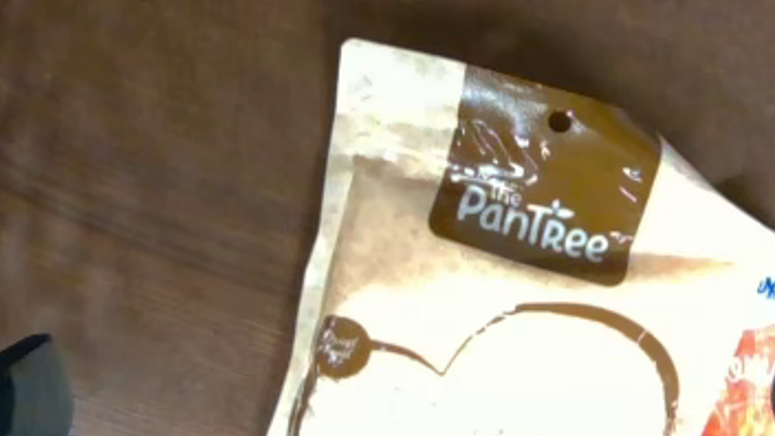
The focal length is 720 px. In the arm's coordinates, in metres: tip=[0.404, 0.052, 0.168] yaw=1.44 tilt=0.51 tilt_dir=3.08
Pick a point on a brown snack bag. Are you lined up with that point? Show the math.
Brown snack bag: at (529, 278)
Spot straight below the gripper: (439, 238)
Offset right in the picture ≈ 0.031 m
Offset up in the picture ≈ -0.013 m
Picture right, in the arm's axes = (cos(yaw), sin(yaw)) = (cos(1.44), sin(1.44)) = (0.130, 0.991)
Picture up, in the arm's axes = (-sin(yaw), cos(yaw)) = (-0.991, 0.130)
Move = offset right * picture right + offset up * picture up = 0.031 * (0.130, 0.991) + (-0.013) * (-0.991, 0.130) = (0.017, 0.029) m
Goal = tip + move = (0.404, 0.052) + (0.017, 0.029) = (0.421, 0.081) m
Length of the move = sqrt(0.017^2 + 0.029^2) = 0.034 m
Lined up (within 0.02 m)? 0.034 >= 0.02, so no
